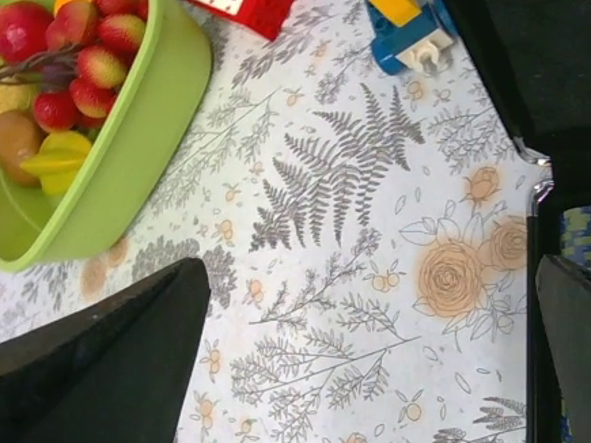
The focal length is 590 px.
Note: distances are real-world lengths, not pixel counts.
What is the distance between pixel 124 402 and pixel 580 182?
213 millimetres

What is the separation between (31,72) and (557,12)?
481 mm

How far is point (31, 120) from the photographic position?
2.055 feet

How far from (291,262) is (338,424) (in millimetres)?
110

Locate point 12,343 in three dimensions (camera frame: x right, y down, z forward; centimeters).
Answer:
(-4.3, 1.9, 9.9)

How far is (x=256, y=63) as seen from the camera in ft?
1.545

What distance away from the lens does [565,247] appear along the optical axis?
0.244 meters

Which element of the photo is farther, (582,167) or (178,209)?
(178,209)

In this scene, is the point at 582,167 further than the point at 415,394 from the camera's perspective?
No

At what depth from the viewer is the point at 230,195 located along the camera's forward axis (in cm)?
46.3

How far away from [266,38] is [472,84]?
7.40 inches

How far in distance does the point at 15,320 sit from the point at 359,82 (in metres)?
0.463

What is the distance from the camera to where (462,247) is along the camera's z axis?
322 mm

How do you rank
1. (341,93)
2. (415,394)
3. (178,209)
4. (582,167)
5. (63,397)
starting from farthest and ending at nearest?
(178,209)
(341,93)
(415,394)
(582,167)
(63,397)

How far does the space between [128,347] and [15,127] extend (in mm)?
580

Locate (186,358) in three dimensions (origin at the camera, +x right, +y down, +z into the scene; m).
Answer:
(-0.024, 0.031, 0.138)

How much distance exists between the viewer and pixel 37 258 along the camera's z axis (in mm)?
484

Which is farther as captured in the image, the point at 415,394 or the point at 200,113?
the point at 200,113

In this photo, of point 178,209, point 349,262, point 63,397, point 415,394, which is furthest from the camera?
point 178,209

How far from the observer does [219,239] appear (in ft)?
1.515

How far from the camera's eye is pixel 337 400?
1.185ft

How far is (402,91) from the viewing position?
0.368 metres

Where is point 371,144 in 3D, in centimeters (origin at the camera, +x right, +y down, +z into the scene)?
(5.0, -5.0, 37.8)
